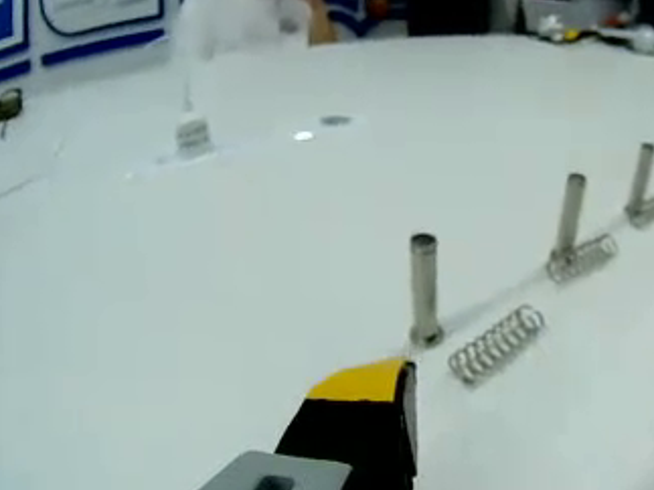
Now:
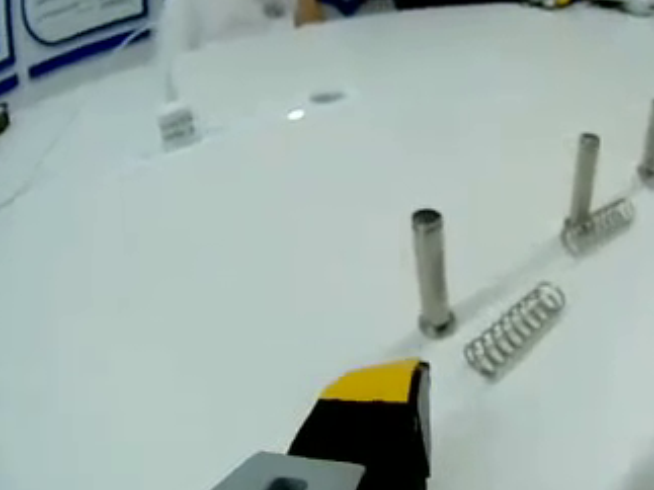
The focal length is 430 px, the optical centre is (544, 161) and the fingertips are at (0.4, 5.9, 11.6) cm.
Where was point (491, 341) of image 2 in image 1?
[473, 353]
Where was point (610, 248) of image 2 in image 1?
[592, 278]
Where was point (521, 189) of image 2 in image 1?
[513, 220]
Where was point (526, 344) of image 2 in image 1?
[506, 358]
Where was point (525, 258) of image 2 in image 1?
[512, 283]
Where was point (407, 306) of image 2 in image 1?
[403, 322]
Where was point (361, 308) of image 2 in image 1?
[359, 319]
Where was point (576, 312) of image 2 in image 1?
[557, 334]
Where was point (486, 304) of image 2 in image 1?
[472, 321]
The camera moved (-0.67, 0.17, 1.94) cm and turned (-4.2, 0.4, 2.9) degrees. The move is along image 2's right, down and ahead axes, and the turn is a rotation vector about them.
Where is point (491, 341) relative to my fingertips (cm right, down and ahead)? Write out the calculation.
In image 1: (473, 353)
Lens distortion: too large to triangulate
Estimated depth ~ 16.8 cm
Right of the camera ~ -2.2 cm
Down from the camera ~ 7.5 cm
Offset = (right, down, depth) - fingertips = (-2.2, 7.5, 16.8) - (0.4, 5.9, 11.6) = (-2.6, 1.6, 5.2) cm
Between the fingers? no
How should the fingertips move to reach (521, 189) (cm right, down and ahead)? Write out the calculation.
In image 1: (513, 220)
Lens distortion: small
Corrected for the turn = (513, 220) rotated by (4.2, -0.4, -2.9) degrees = (512, 190)
Disparity in x = 512 - 521 = -9 px, too small to triangulate
Estimated depth ~ 28.6 cm
Right of the camera = (x - centre x) * depth / focal length = (521 - 544) * 28.6 / 430 = -1.5 cm
Down from the camera = (y - centre y) * depth / focal length = (189 - 161) * 28.6 / 430 = 1.9 cm
Offset = (right, down, depth) - fingertips = (-1.5, 1.9, 28.6) - (0.4, 5.9, 11.6) = (-1.9, -4.0, 17.0) cm
Between the fingers? no
